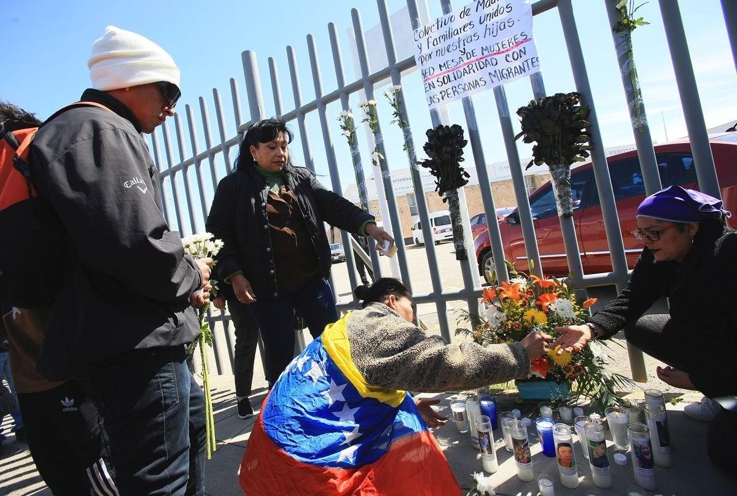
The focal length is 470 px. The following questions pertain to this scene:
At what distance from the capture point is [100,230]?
4.28ft

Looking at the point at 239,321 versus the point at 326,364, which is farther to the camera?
the point at 239,321

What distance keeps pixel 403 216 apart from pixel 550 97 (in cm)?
2545

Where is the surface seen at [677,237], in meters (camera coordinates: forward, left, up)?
(2.07, -1.37, 0.04)

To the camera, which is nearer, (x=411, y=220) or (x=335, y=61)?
(x=335, y=61)

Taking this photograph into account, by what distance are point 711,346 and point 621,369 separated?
4.10 ft

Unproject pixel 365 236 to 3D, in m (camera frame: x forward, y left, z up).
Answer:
(3.20, 0.02, 0.08)

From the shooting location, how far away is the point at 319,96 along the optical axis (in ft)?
12.8

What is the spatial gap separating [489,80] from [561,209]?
0.90m

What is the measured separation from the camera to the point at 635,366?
9.19 ft

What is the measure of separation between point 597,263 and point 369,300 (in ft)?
12.1

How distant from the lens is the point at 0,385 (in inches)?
142

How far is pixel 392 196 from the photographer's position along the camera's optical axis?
3.53m

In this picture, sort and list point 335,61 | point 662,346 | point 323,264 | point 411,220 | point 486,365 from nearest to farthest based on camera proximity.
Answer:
point 486,365
point 662,346
point 323,264
point 335,61
point 411,220

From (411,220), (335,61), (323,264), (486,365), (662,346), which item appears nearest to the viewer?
(486,365)

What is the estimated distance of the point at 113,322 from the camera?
1.39m

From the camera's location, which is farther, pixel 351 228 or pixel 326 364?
pixel 351 228

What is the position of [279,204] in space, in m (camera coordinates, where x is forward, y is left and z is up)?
(2.99, 0.57, 0.28)

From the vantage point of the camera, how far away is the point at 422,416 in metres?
2.32

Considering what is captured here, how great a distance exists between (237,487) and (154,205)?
1.78m

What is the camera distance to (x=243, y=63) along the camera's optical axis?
436 cm

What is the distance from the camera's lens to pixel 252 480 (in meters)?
1.77

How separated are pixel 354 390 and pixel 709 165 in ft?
6.98
